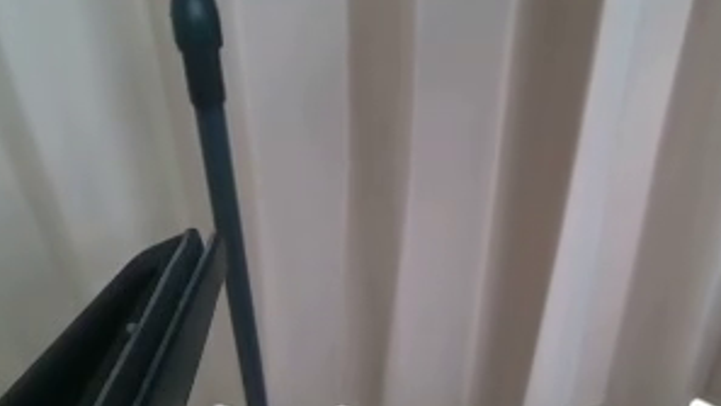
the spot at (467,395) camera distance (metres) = 1.203
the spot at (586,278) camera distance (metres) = 0.997
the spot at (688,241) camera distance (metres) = 0.994
